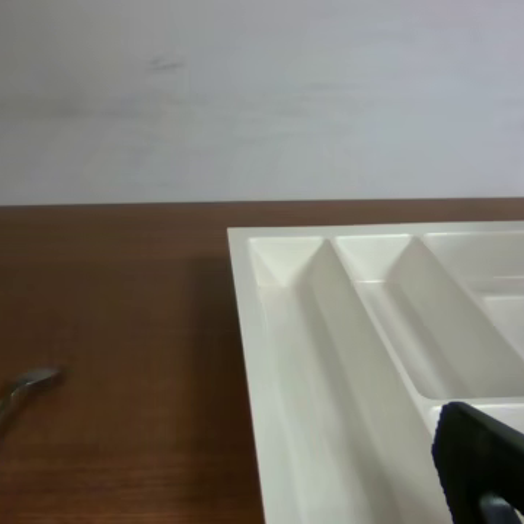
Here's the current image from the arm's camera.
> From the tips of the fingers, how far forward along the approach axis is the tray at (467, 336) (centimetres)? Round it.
~21 cm
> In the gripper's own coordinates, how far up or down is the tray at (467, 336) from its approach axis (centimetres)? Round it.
Down by 13 cm
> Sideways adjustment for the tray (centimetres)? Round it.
Right by 18 cm
